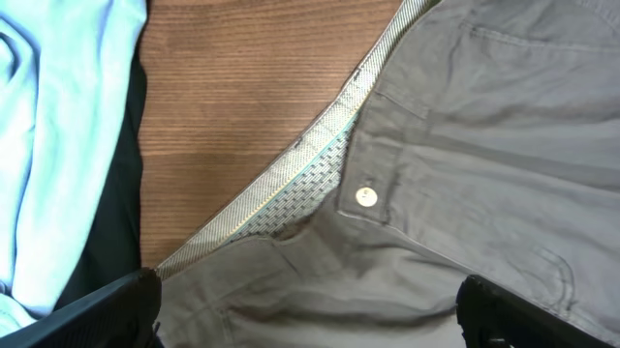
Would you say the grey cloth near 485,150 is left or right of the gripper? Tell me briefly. Hmm, right.
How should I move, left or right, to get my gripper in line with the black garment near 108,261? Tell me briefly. I'm going with left.
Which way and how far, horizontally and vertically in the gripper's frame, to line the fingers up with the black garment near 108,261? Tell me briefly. Go 157 mm left and 95 mm down.
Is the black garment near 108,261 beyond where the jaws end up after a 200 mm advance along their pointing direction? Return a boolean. false
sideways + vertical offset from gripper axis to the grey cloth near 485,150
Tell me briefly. You'd move 146 mm right and 25 mm down.
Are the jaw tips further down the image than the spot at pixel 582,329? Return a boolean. False.
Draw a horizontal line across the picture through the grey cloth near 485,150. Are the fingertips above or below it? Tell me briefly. The fingertips appear below the grey cloth near 485,150 in the picture.
